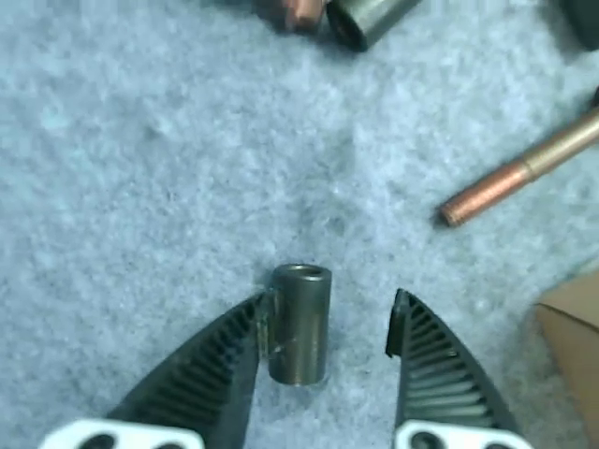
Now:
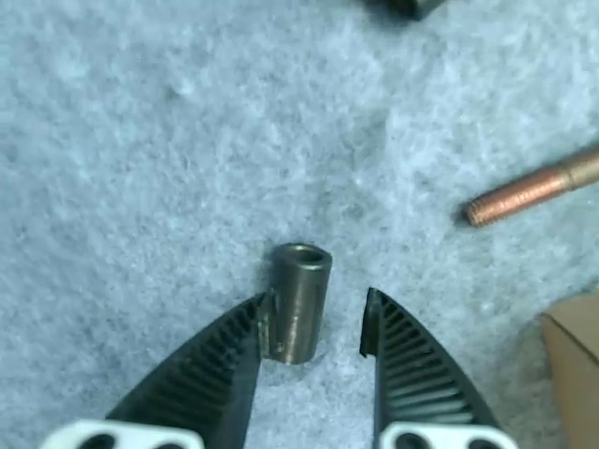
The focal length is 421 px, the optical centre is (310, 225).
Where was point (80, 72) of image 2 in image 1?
[62, 124]
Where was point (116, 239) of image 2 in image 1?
[102, 280]
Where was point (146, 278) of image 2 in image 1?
[135, 316]
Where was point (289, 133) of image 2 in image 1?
[265, 157]
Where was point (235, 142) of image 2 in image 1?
[214, 171]
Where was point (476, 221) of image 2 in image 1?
[454, 219]
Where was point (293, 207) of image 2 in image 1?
[277, 228]
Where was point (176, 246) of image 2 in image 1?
[164, 278]
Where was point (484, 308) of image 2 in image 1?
[479, 306]
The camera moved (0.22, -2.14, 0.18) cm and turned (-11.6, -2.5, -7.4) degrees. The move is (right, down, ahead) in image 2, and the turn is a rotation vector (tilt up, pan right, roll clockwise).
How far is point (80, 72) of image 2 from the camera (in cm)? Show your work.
Same point in image 1: (62, 124)
Lens distortion: small
Without the rotation = (62, 124) rotated by (11.6, 2.5, 7.4) degrees = (89, -1)
Parallax in y = -1 - 72 = -73 px
Pixels from centre = -1 - 225 = -226 px
Depth = (focal length × move down - pixels from centre × move ahead) / parallax = (421 × (-2.14) - (-226) × 0.18) / (-73) = (-900.94 - (-40.68)) / (-73) = -860.26 / (-73) = 11.8 cm
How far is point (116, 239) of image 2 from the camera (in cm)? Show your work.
Same point in image 1: (102, 280)
Lens distortion: small
Without the rotation = (102, 280) rotated by (11.6, 2.5, 7.4) degrees = (125, 169)
Parallax in y = 169 - 239 = -70 px
Pixels from centre = 169 - 225 = -56 px
Depth = (focal length × move down - pixels from centre × move ahead) / parallax = (421 × (-2.14) - (-56) × 0.18) / (-70) = (-900.94 - (-10.08)) / (-70) = -890.86 / (-70) = 12.7 cm
